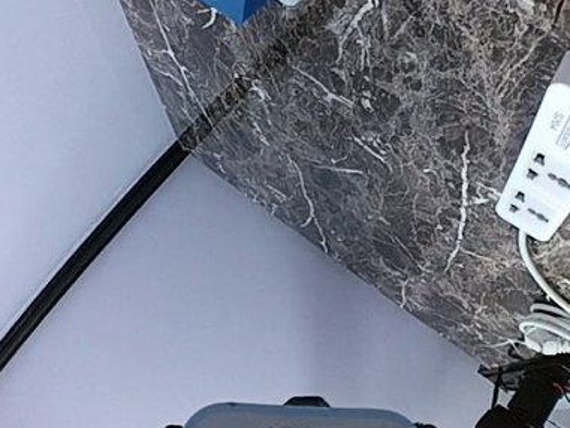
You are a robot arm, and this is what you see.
Q: What's the camera depth reading for the surface at <497, 124>?
A. 245.4 centimetres
B. 33.6 centimetres
C. 65.1 centimetres
D. 126.4 centimetres
A: B
Q: How far is the surface at <264, 318> from where the picture was taken?
A. 45.4 centimetres
B. 91.6 centimetres
A: B
Q: What distance separates the surface at <305, 291> from the camera?
A. 409.5 centimetres
B. 860.4 centimetres
C. 194.9 centimetres
D. 92.8 centimetres
A: D
Q: Could you work out the distance between the surface at <328, 395> and the surface at <497, 124>?
A. 65.1 centimetres
B. 103.5 centimetres
A: A
Q: distance the surface at <264, 318> and the surface at <12, 295>
A. 47.4 centimetres
B. 14.5 centimetres
C. 26.2 centimetres
A: A
